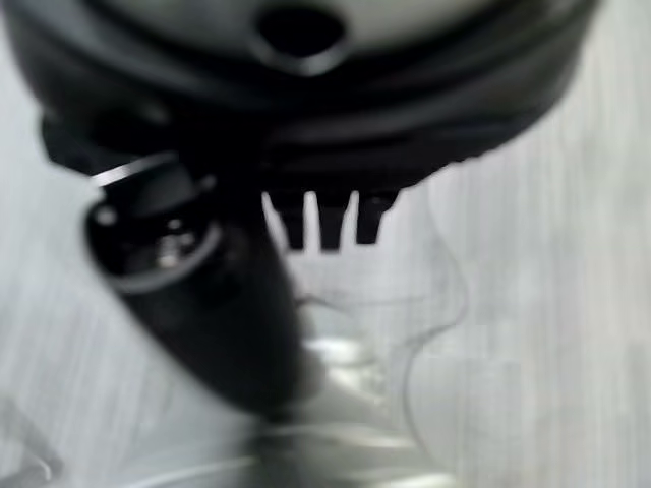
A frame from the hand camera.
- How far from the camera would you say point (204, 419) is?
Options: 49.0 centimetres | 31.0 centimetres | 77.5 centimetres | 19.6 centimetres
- 19.6 centimetres
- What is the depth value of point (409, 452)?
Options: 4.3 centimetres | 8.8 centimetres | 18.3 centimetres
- 18.3 centimetres
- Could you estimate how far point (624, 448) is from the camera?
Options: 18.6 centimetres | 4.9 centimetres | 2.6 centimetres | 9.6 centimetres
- 18.6 centimetres
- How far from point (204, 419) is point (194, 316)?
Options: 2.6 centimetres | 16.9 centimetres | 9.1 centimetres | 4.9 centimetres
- 16.9 centimetres
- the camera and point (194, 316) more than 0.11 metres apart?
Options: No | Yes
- No
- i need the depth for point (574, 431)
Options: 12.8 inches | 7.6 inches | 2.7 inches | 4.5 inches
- 7.6 inches
